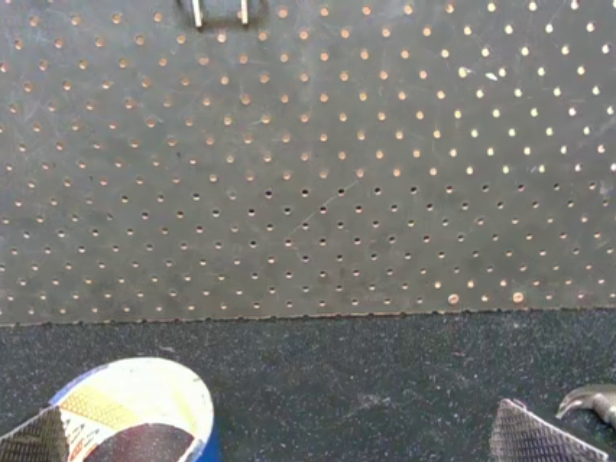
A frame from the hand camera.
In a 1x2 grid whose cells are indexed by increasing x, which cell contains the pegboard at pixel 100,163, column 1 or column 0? column 0
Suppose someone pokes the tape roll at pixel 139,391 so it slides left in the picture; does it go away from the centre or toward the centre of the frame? away from the centre
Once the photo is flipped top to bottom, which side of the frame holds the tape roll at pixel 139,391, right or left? left
